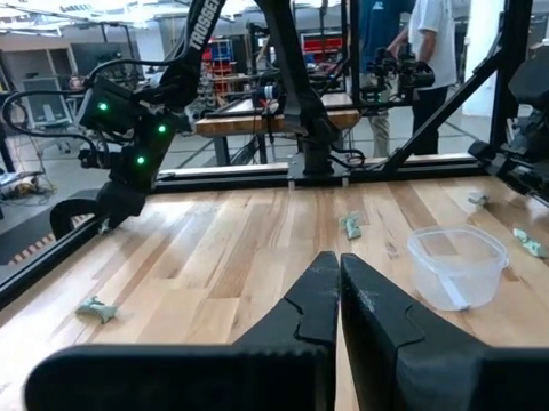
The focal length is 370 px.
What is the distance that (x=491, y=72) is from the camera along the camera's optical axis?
66.8cm

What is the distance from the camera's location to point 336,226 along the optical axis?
56.5 centimetres

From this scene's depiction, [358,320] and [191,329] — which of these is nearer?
[358,320]

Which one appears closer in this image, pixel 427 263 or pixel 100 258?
pixel 427 263

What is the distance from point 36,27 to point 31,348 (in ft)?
15.578

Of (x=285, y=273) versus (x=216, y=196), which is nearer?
(x=285, y=273)

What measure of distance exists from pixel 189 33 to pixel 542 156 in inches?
21.28

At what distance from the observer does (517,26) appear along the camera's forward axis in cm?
63.1

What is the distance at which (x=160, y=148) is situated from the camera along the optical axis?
1.943ft

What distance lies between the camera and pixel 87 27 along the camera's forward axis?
168.69 inches

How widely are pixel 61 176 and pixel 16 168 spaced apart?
1.512 ft

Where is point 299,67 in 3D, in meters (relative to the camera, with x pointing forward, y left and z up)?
(0.671, -0.046, 0.250)

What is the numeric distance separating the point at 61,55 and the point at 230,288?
4.863 metres

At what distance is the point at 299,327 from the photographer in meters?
0.064

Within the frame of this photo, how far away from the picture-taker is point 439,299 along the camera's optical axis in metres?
0.351

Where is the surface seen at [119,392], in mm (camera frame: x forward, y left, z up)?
(37, 15, -18)

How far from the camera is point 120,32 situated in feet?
14.467

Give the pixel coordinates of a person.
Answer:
(432, 33)
